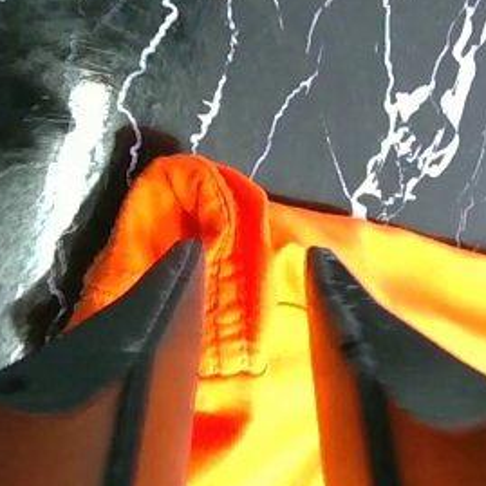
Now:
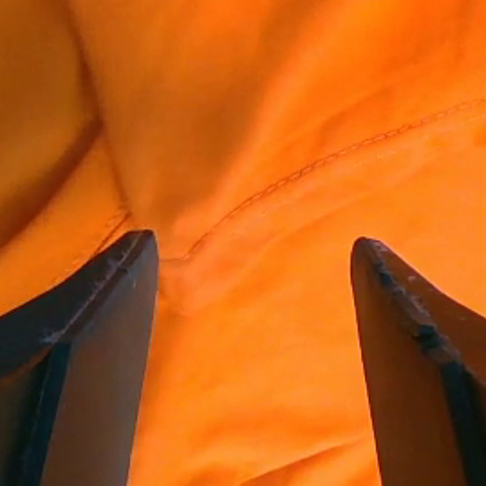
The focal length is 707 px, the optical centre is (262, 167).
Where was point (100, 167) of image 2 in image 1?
out of view
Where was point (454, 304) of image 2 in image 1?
on the gripper
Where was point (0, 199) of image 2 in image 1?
out of view
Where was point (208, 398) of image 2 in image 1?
out of view
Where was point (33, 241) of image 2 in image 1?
out of view
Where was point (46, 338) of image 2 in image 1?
on the gripper
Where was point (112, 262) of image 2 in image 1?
on the gripper
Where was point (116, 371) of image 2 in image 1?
on the gripper
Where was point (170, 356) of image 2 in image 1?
out of view
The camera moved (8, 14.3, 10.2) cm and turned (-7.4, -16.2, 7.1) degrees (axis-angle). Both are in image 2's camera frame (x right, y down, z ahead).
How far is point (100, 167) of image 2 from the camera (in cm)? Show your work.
In image 1: out of view, so can't triangulate
Depth: about 16.4 cm
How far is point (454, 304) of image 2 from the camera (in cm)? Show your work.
In image 1: it moves with the camera, so can't triangulate
Depth: about 10.7 cm
